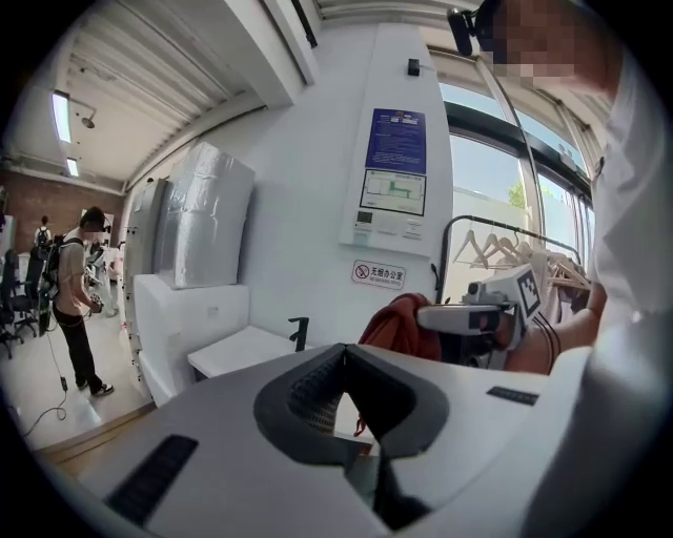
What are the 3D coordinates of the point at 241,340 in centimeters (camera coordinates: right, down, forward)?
(-47.2, 35.7, 67.0)

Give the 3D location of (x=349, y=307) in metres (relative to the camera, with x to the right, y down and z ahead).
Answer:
(0.059, 0.191, 0.764)

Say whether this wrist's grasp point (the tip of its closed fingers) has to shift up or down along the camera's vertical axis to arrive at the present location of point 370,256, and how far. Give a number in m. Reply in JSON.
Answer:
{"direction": "up", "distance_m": 0.110}

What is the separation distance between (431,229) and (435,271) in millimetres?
191

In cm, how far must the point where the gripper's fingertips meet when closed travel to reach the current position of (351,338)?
71.6

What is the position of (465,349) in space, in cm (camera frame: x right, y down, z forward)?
(17.4, 11.0, 16.7)

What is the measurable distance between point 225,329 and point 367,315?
0.729m

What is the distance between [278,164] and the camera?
865 mm

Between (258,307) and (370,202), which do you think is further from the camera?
(258,307)

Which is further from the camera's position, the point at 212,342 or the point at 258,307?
the point at 258,307

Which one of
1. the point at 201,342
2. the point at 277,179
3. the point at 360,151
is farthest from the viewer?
the point at 277,179

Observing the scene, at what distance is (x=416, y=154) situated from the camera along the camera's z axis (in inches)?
25.89

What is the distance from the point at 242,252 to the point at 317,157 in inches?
28.83

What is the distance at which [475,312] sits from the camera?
0.443 feet

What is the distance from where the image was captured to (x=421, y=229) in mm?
656

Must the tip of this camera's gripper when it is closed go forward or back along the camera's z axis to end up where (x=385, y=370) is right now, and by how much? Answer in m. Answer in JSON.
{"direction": "back", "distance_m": 0.037}

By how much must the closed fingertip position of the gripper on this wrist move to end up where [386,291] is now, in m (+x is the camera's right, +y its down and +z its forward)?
(0.224, 0.056, 0.620)

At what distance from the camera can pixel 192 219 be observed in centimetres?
53.7

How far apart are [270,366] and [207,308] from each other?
76.9cm

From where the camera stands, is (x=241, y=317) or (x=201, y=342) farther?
(x=241, y=317)

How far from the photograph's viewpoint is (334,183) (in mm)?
793

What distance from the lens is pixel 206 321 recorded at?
58.3 cm

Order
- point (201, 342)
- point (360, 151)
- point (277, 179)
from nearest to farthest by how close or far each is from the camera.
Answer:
1. point (201, 342)
2. point (360, 151)
3. point (277, 179)

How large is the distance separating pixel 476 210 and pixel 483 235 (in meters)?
0.530

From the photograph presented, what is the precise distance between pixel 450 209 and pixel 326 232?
0.621 meters

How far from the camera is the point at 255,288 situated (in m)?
0.871

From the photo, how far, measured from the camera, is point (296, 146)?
2.769ft
